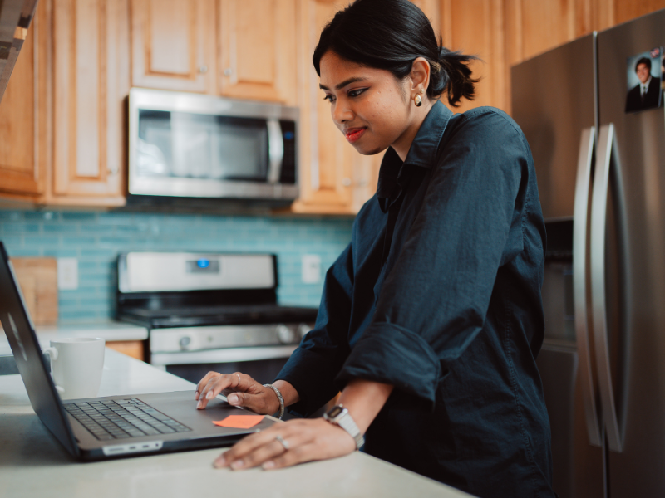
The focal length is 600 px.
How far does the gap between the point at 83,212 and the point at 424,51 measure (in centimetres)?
213

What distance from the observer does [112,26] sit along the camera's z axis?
2491 millimetres

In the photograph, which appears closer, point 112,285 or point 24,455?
point 24,455

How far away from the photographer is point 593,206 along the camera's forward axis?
182 cm

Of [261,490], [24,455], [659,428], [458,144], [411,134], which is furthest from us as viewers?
[659,428]

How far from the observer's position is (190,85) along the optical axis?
2.61 m

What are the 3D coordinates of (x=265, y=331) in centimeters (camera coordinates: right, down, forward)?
(-27, 33, 240)

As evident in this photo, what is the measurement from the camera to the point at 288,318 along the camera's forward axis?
246 centimetres

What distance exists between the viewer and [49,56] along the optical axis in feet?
7.78

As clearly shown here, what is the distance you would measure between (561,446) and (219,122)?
185cm

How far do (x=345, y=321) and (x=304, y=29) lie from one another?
81.4 inches

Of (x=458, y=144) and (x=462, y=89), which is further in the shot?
(x=462, y=89)

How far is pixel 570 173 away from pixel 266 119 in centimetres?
135

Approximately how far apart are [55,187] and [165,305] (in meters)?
0.72

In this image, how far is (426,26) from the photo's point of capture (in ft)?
3.36

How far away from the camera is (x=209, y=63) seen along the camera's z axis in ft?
8.70

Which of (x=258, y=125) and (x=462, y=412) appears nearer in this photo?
(x=462, y=412)

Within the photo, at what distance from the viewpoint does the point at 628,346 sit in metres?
1.73

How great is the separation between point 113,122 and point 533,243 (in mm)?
2061

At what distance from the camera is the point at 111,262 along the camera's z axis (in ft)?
9.04

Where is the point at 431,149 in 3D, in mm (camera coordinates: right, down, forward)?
(157, -157, 948)

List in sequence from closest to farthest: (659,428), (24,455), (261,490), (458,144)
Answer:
(261,490) → (24,455) → (458,144) → (659,428)

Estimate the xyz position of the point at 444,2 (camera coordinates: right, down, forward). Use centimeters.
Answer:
(56, -124, 300)
